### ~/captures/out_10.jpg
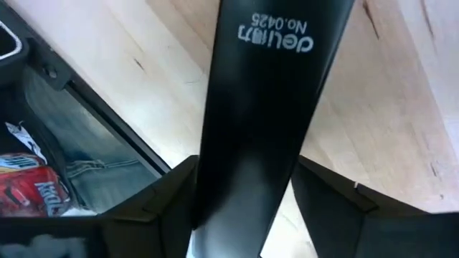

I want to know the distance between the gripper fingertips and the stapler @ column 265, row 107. About 46 mm straight-line.
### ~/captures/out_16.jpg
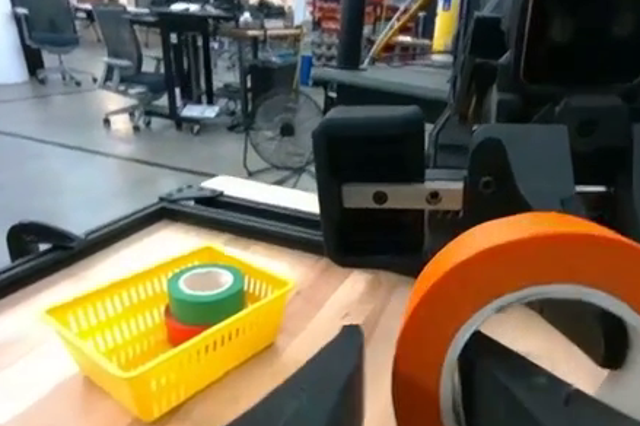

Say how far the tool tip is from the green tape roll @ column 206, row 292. The fingertips are 304 mm from the green tape roll @ column 206, row 292.
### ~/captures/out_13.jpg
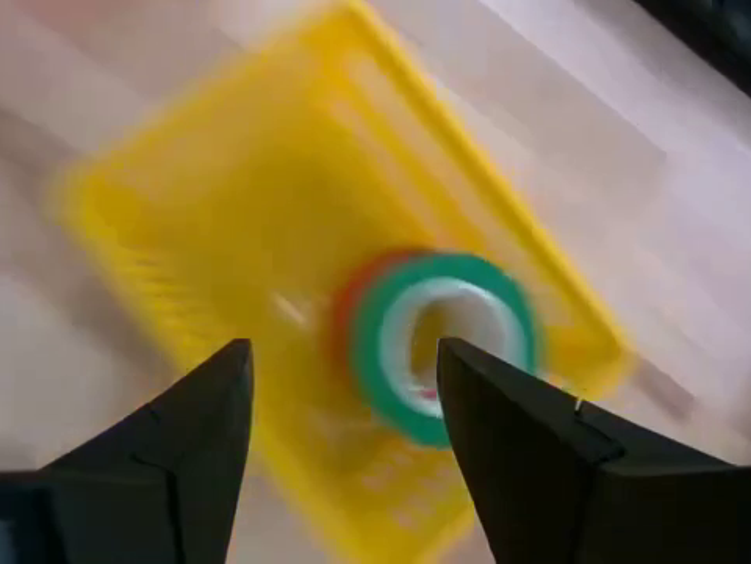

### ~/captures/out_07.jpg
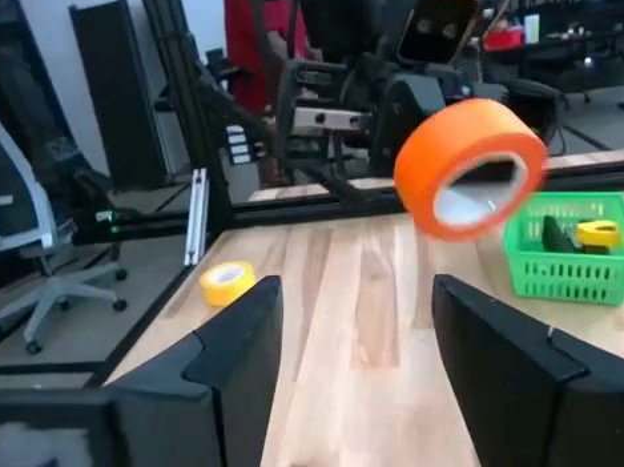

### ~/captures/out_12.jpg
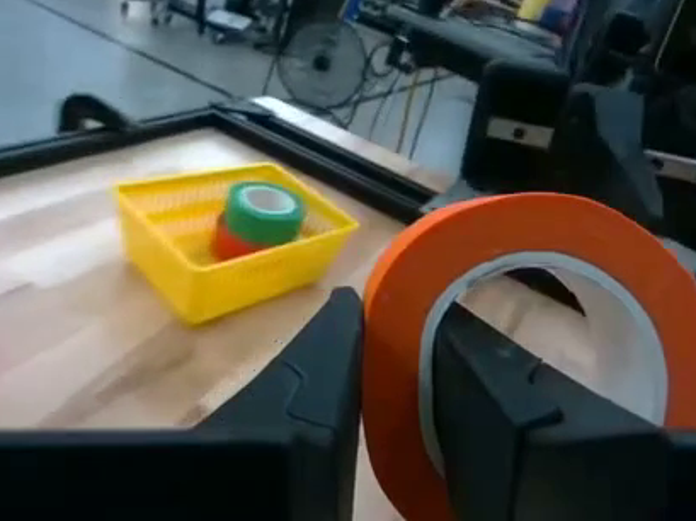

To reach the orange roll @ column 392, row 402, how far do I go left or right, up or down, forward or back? Should be 2 mm left, 4 mm down and 21 mm back.
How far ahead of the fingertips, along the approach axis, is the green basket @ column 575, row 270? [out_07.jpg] I'd say 246 mm.
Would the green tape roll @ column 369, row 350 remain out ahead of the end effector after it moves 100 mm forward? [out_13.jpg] no
